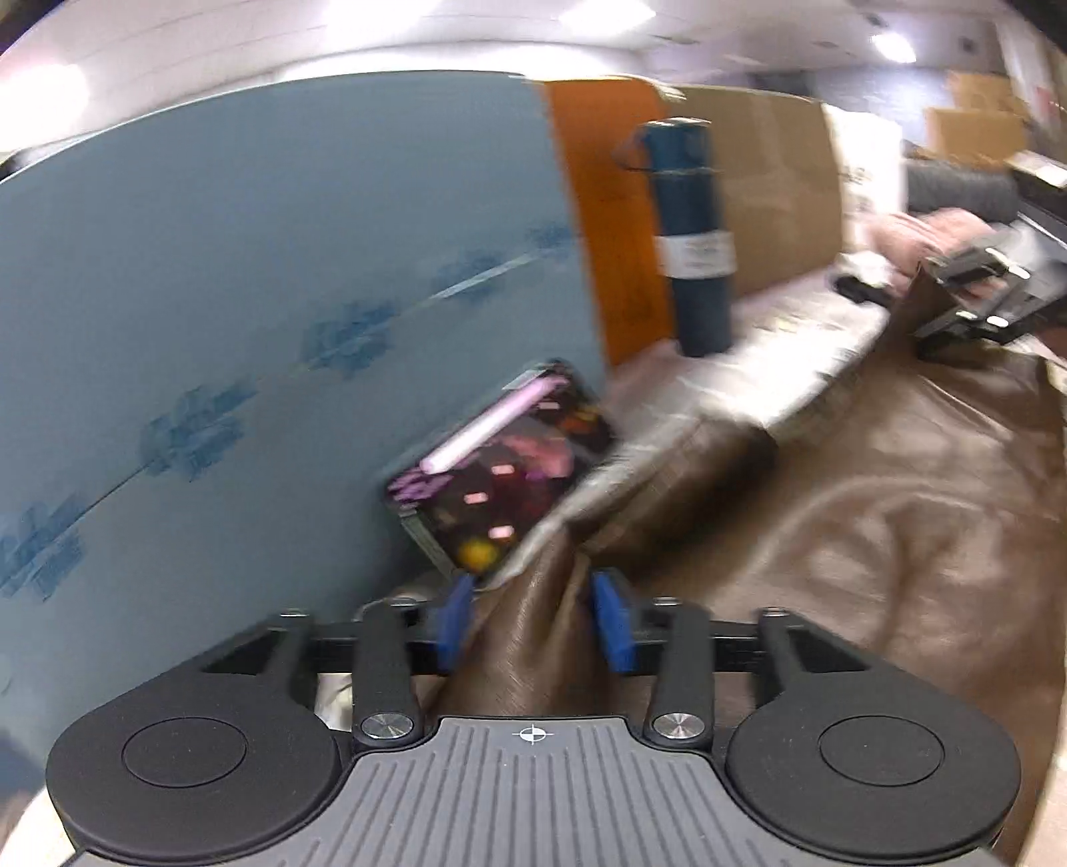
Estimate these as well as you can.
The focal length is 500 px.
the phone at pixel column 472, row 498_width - 6.7 cm.
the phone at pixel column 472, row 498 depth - 25.6 cm.
